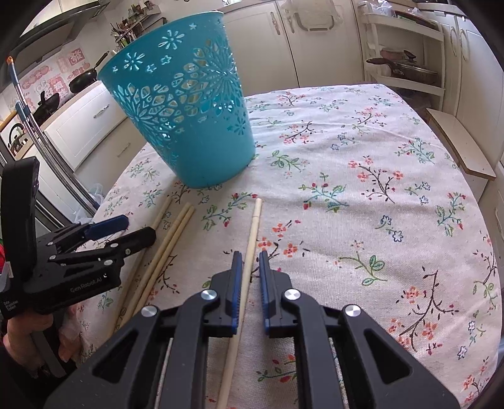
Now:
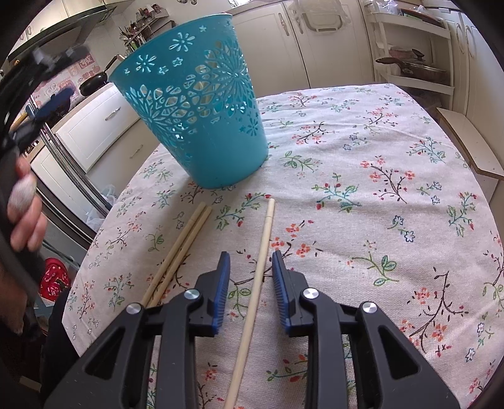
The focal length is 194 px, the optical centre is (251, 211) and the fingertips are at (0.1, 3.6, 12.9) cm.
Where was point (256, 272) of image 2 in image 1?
[244, 272]
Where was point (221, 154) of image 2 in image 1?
[208, 153]
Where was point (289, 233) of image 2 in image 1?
[276, 233]
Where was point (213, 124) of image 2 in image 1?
[200, 123]
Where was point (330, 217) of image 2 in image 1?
[318, 217]
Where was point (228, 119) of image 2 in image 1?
[216, 118]
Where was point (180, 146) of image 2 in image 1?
[166, 145]
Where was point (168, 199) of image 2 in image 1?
[155, 199]
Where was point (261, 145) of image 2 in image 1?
[249, 144]
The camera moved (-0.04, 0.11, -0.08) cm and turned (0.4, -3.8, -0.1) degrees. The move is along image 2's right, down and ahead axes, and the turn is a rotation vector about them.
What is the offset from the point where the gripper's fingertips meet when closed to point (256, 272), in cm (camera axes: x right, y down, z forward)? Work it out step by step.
Match in image 1: (244, 272)
Lens distortion: small
Without the rotation = (244, 272) rotated by (-0.4, 3.8, 0.1) degrees = (257, 273)
Disparity in x = 257 - 256 = 1 px, too small to triangulate
Depth ≈ 12.8 cm
Right of the camera ≈ 0.3 cm
Down from the camera ≈ 4.2 cm
From the fingertips = (right, down, depth) - fingertips = (0.3, 4.2, 12.8) - (0.1, 3.6, 12.9) = (0.2, 0.6, -0.1) cm
Between the fingers? yes
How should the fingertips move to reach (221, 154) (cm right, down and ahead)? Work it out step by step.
Match in image 1: (208, 153)
Lens distortion: small
Without the rotation = (208, 153) rotated by (-0.4, 3.8, 0.1) degrees = (221, 155)
Disparity in y = 155 - 154 = 1 px, too small to triangulate
Depth ≈ 17.0 cm
Right of the camera ≈ -2.7 cm
Down from the camera ≈ -5.2 cm
From the fingertips = (right, down, depth) - fingertips = (-2.7, -5.2, 17.0) - (0.1, 3.6, 12.9) = (-2.8, -8.8, 4.1) cm
Between the fingers? no
